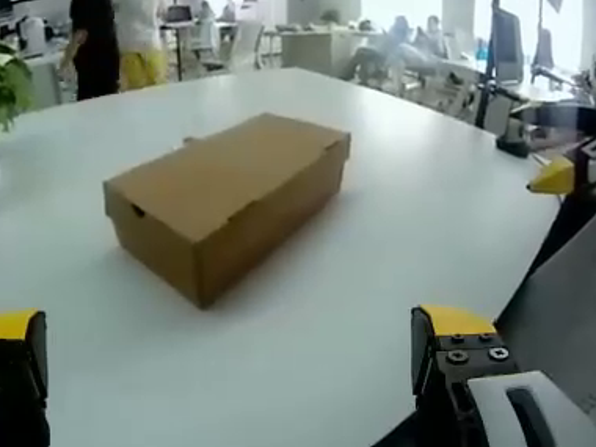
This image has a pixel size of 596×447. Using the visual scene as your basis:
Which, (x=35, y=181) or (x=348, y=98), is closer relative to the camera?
(x=35, y=181)

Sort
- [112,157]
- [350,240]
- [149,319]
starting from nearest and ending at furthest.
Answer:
1. [149,319]
2. [350,240]
3. [112,157]

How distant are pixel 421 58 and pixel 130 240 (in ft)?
13.199

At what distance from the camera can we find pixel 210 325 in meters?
0.293

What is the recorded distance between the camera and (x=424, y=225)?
0.442 meters

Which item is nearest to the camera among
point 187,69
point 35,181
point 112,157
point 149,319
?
point 149,319

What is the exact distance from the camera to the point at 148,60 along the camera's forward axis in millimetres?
2369

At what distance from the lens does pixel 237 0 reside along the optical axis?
329.2cm

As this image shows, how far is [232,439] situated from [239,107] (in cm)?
78.7

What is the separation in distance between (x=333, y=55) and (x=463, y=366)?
4432 millimetres

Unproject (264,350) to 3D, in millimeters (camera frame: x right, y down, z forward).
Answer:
(-25, 113, 278)

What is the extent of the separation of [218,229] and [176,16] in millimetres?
3501

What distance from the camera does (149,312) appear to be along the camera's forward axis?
294 millimetres

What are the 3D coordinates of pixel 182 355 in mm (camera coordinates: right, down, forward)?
(-94, 119, 262)

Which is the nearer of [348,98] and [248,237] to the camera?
[248,237]

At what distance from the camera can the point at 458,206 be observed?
48.5 centimetres

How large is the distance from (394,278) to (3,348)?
1.159ft

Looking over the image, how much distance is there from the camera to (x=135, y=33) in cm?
214.4

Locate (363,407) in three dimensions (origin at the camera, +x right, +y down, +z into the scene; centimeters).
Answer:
(5.9, 15.0, 23.8)

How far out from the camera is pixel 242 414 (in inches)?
8.90

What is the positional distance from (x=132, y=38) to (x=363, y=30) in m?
3.408

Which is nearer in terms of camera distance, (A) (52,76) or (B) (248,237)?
(B) (248,237)

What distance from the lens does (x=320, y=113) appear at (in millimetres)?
814
